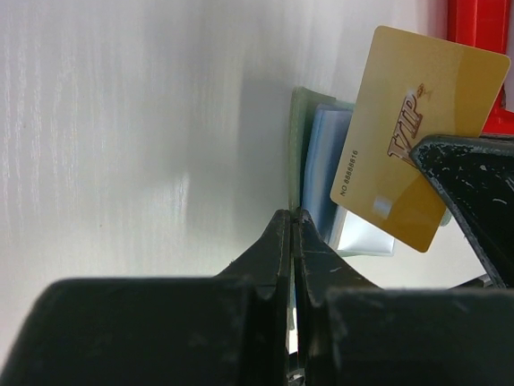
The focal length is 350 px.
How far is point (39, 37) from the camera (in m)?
0.121
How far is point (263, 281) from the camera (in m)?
0.075
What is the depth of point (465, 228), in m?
0.126
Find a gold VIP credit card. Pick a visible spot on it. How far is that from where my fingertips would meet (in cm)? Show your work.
Where the fingertips would meet: at (293, 218), depth ≈ 14.9 cm
Gold VIP credit card: at (419, 134), depth ≈ 13.8 cm
Forward = object depth − fingertip depth = 13.8 − 14.9 = -1.1 cm
Right of the fingertips ≈ 5.0 cm
Down from the fingertips ≈ -3.4 cm
Total distance = √(forward² + right² + down²) = √((-1.1)² + 5.0² + (-3.4)²) = 6.1 cm
